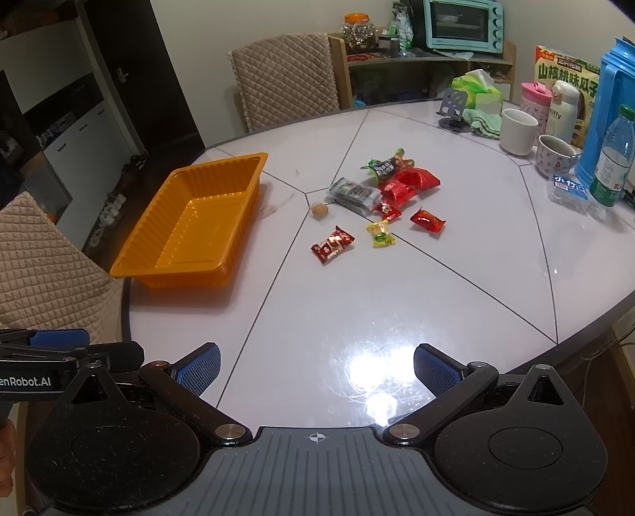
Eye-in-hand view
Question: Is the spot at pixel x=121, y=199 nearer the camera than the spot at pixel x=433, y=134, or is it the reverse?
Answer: the spot at pixel x=433, y=134

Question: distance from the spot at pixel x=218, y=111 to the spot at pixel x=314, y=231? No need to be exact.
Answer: 1.34 m

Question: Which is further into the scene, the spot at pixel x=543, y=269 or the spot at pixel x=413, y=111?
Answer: the spot at pixel x=413, y=111

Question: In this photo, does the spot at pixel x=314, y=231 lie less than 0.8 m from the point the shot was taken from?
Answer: yes

